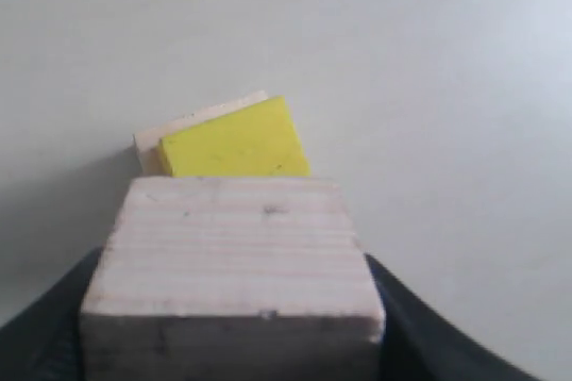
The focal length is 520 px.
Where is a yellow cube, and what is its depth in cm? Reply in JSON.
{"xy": [251, 141], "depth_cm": 24.0}
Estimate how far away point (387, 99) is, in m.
0.402
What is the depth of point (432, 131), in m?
0.407
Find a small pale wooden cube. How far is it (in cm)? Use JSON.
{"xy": [232, 312], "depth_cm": 8.0}
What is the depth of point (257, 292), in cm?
8.5
